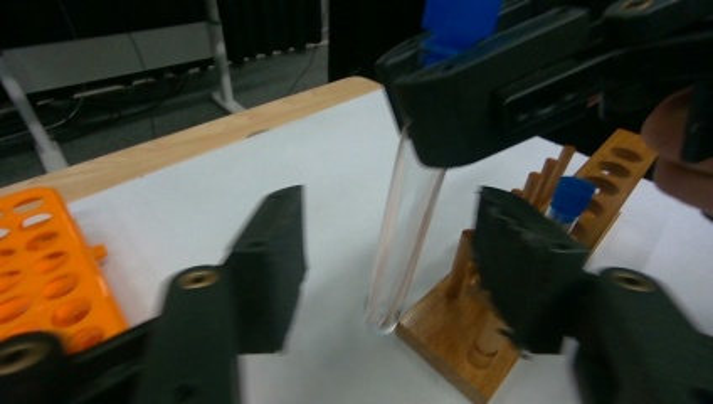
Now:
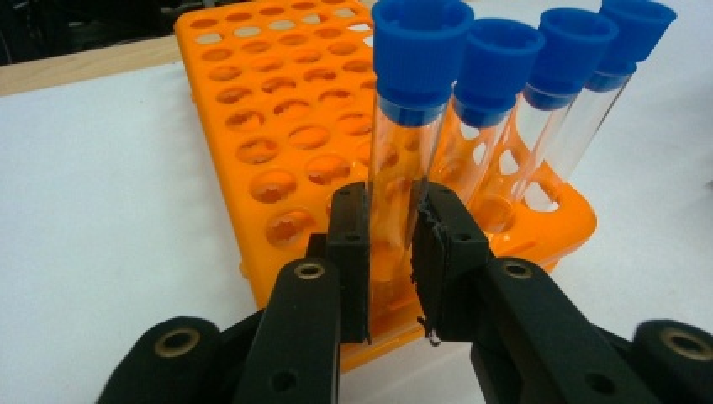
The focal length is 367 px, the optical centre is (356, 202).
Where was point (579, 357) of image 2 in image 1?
on the gripper
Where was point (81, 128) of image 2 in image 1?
out of view
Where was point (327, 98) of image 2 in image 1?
out of view
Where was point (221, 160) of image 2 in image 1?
out of view
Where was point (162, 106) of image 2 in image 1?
out of view
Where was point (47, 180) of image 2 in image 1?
out of view
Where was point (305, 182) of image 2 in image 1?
out of view
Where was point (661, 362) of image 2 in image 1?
on the gripper
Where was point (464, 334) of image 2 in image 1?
on the gripper
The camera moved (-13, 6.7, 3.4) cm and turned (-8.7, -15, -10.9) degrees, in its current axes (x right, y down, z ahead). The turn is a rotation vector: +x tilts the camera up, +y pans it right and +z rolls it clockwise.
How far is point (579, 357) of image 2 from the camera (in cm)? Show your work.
In image 1: it moves with the camera, so can't triangulate
Depth ≈ 4.9 cm
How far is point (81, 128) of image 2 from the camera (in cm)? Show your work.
In image 1: out of view, so can't triangulate
Depth ≈ 23.7 cm
